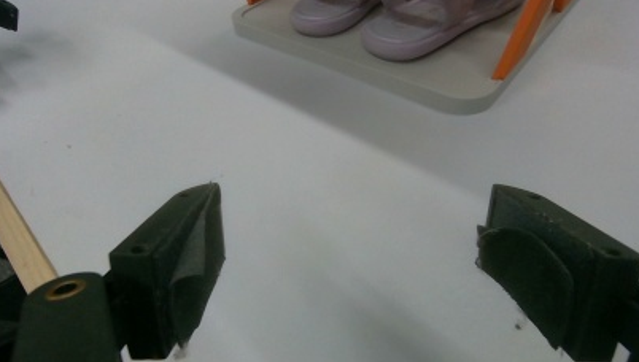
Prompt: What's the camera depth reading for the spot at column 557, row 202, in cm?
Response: 16.8 centimeters

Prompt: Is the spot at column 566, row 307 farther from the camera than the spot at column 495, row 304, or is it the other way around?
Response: the spot at column 495, row 304

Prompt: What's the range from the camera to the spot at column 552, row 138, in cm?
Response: 19.4 centimeters

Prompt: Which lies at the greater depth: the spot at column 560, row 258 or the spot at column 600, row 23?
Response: the spot at column 600, row 23

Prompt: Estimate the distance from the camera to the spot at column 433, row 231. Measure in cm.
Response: 16.4 centimeters

